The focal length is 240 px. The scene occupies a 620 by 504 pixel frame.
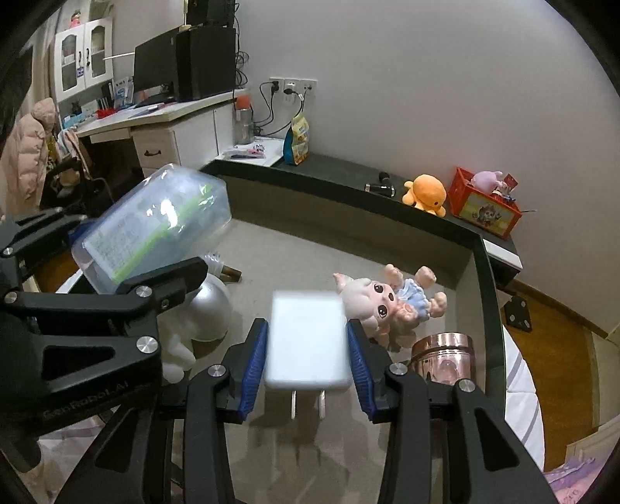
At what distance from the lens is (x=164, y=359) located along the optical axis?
109 mm

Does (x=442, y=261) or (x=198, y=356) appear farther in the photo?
(x=442, y=261)

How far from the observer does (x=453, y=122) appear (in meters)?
0.755

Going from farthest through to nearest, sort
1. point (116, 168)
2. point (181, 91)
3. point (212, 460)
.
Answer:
point (116, 168) > point (181, 91) > point (212, 460)

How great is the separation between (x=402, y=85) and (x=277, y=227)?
98.8cm

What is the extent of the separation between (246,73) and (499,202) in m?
1.325

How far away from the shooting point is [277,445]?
0.365 ft

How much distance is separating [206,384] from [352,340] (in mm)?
60

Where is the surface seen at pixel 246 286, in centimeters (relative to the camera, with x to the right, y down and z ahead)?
(-4.7, 1.7, 18.9)

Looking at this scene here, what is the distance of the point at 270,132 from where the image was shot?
1.103 metres

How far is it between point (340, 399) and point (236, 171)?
22.2 cm

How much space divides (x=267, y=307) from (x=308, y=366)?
90 mm

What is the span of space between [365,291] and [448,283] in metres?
0.111

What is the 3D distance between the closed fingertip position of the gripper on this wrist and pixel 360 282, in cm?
5.0

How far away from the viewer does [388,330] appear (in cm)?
14.5

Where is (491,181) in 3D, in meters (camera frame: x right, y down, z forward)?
(0.773, -0.349, 0.720)

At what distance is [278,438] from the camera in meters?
0.114

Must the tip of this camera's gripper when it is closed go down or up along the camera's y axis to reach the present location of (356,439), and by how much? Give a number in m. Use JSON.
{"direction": "down", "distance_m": 0.070}

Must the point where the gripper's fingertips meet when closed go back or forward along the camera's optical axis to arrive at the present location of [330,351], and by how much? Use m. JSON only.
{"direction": "back", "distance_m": 0.030}

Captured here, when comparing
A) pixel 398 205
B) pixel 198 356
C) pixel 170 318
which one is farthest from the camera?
pixel 398 205

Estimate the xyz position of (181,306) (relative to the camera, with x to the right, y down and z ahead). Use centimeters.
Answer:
(-6.8, 2.2, 11.8)

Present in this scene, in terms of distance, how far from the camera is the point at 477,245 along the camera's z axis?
0.573ft

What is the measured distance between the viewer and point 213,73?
2.458 feet

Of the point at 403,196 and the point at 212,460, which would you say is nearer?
the point at 212,460

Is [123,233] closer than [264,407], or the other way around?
[123,233]

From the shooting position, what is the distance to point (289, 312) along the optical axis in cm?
11.3

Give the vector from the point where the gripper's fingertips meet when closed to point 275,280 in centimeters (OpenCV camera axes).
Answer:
(-2.5, -2.4, 6.6)
